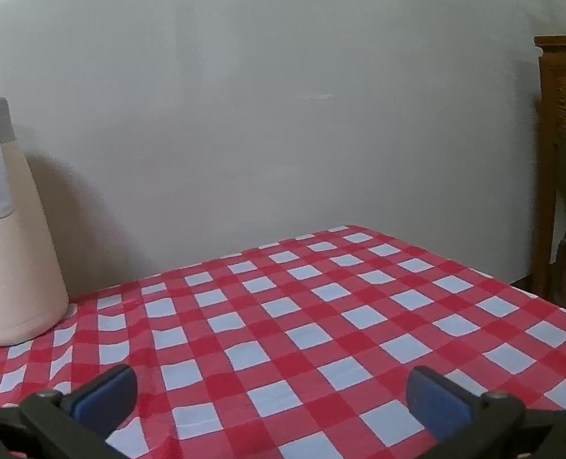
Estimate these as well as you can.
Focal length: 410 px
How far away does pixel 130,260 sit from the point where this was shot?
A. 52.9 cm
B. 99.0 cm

A

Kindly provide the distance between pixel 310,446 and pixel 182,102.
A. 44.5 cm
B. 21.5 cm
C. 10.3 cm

A

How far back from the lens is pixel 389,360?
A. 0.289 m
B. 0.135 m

A

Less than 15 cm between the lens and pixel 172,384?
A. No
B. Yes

A

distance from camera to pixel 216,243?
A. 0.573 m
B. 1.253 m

A

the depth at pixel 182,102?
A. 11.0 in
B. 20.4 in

B

